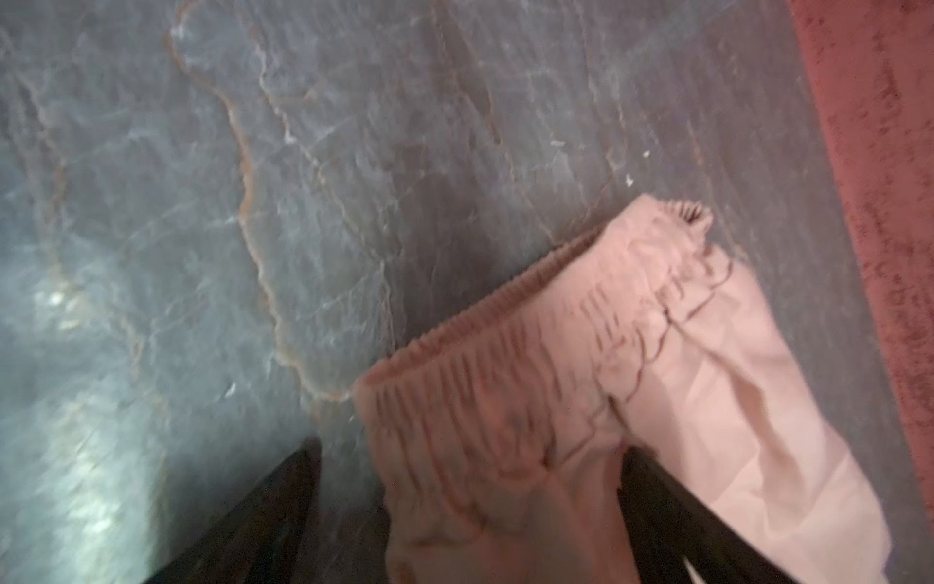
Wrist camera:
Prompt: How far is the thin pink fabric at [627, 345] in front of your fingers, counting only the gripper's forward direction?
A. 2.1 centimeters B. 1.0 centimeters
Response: A

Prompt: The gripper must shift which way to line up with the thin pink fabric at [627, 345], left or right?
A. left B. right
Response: B

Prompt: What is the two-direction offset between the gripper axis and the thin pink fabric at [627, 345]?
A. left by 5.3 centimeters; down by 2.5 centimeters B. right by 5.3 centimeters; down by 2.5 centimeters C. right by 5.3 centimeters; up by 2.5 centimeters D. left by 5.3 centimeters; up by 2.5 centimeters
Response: C

